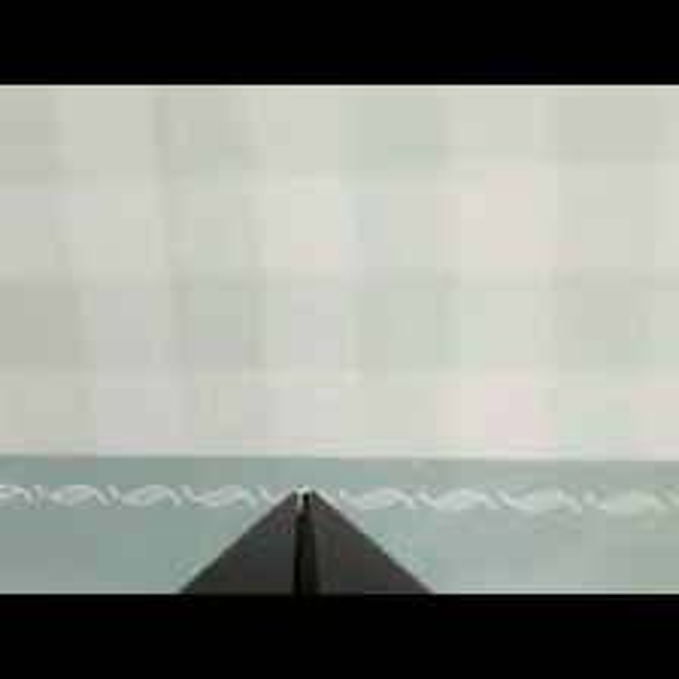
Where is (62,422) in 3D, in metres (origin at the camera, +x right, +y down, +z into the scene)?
(-0.110, 0.022, 0.328)

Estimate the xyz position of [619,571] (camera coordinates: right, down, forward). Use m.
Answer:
(0.151, 0.090, 0.324)

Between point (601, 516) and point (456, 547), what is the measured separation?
0.067 m

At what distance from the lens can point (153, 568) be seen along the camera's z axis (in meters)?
0.343

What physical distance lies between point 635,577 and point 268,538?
24.0 centimetres

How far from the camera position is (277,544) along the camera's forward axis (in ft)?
0.507

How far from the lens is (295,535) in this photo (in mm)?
163

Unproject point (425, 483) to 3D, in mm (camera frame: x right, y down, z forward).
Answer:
(61, 49, 322)

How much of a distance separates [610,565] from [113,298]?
25.9cm

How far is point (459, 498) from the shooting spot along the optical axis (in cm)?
32.2

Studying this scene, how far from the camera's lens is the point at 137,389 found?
0.322 m

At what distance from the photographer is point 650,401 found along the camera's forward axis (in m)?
0.306

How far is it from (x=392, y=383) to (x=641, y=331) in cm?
10.8

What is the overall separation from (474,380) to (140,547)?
0.179 meters

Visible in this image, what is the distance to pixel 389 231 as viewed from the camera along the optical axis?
0.979ft

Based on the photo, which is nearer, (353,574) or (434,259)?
(353,574)

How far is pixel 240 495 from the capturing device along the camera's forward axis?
0.331 metres

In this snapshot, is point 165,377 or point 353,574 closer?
point 353,574

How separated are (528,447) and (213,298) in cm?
15.7

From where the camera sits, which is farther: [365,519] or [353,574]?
[365,519]

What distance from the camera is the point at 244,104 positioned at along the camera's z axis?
0.291 m
